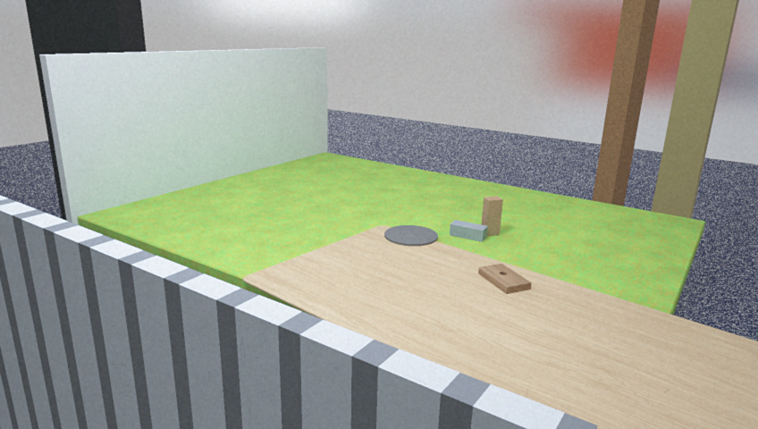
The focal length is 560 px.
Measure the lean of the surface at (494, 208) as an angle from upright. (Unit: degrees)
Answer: 0°
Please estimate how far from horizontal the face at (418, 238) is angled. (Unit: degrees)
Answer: 0°
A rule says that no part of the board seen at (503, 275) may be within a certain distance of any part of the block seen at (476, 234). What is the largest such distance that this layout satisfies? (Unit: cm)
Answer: 12.1 cm
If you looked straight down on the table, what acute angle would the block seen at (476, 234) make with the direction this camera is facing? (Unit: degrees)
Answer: 62°
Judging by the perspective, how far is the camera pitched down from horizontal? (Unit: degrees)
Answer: 19°
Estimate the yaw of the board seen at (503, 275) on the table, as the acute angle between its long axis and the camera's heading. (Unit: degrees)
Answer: 24°
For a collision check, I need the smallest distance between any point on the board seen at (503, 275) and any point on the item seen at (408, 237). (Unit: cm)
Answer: 13.2 cm
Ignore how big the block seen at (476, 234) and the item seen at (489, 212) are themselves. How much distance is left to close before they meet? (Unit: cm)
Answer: 0.5 cm
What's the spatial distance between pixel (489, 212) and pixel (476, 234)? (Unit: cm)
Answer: 4.8 cm
